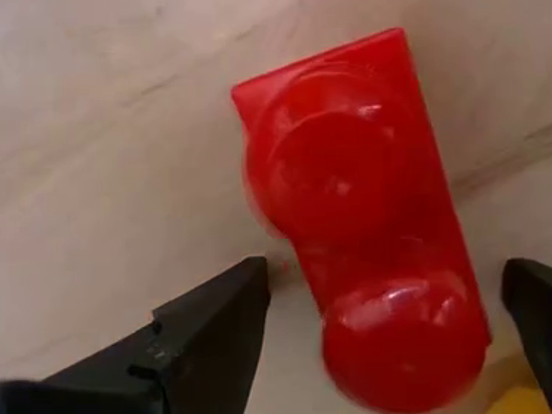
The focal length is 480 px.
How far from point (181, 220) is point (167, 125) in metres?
0.021

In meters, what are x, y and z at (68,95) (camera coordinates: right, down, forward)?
(-0.042, -0.023, 0.103)

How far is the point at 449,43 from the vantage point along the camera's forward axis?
3.37 inches

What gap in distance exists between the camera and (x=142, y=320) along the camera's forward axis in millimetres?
120

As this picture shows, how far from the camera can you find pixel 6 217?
0.116 m

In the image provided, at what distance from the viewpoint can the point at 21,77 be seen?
10.4 centimetres

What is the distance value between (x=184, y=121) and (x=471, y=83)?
5.8 centimetres

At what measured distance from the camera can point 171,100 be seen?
100mm

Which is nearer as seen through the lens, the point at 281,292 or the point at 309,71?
the point at 309,71

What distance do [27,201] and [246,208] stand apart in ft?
0.163

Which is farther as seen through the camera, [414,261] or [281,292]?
[281,292]

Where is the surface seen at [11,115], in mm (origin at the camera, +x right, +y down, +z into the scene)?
(-55, -19, 107)

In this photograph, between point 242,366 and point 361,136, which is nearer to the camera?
point 361,136

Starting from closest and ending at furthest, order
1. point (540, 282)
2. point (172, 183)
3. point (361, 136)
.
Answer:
point (361, 136) < point (540, 282) < point (172, 183)

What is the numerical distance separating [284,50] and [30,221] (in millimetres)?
70

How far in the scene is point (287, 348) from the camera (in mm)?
116

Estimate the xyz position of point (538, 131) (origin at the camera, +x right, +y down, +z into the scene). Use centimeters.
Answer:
(5.2, -1.5, 8.8)

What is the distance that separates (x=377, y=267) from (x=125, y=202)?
61mm

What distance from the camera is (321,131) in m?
0.063

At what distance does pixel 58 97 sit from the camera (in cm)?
10.4

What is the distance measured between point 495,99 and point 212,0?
0.057 meters

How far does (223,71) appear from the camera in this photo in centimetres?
9.6

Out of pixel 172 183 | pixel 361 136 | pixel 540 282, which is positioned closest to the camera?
pixel 361 136
